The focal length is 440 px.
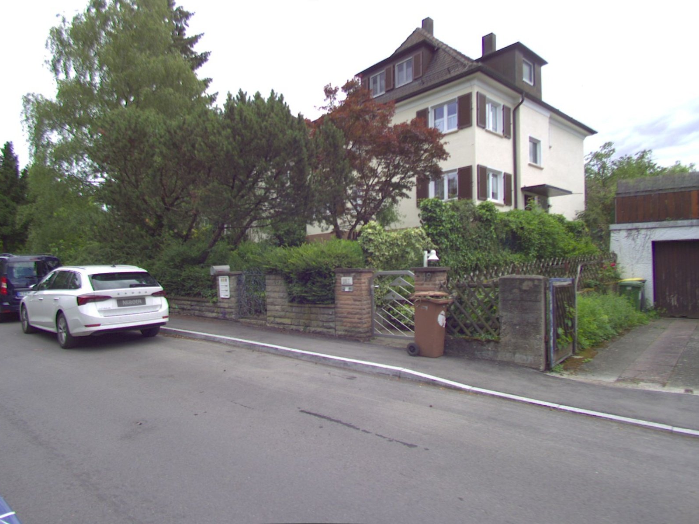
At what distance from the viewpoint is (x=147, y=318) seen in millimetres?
7638

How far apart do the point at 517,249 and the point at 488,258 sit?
240 centimetres

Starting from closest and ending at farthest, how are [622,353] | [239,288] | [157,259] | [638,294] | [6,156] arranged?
1. [622,353]
2. [239,288]
3. [638,294]
4. [157,259]
5. [6,156]

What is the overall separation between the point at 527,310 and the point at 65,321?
737 cm

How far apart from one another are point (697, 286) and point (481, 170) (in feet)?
25.3

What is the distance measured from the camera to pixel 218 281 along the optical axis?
10167mm

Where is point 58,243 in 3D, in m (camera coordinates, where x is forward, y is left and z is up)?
(21.18, 14.86, 0.93)

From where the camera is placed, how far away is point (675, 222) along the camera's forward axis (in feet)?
39.2

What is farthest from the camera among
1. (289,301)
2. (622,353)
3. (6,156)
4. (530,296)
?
(6,156)

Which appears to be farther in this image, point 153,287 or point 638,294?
point 638,294

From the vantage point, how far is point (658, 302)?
1221 cm

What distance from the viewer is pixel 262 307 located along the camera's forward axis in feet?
30.7

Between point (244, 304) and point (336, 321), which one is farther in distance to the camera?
point (244, 304)

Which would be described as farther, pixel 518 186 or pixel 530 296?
pixel 518 186

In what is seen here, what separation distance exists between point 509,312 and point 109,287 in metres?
6.51

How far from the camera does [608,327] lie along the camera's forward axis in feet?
27.9

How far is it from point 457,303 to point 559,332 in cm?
139

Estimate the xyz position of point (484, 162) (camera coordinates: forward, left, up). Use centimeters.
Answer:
(1760, -528, 379)

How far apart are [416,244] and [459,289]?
318cm

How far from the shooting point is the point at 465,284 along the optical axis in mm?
6717

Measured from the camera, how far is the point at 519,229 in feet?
43.9

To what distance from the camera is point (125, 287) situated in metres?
7.42

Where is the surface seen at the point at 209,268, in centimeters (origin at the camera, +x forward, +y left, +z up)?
(1090, 357, -17)
